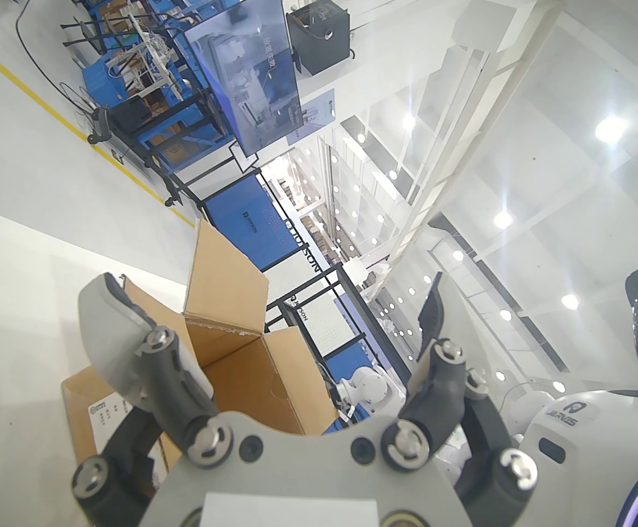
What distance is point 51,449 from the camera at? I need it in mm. 215mm
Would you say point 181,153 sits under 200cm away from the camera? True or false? false
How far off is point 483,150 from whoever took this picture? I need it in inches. 181.5in
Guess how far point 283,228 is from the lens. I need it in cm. 368.4cm
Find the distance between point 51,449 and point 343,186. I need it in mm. 6665mm
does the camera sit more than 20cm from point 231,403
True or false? true
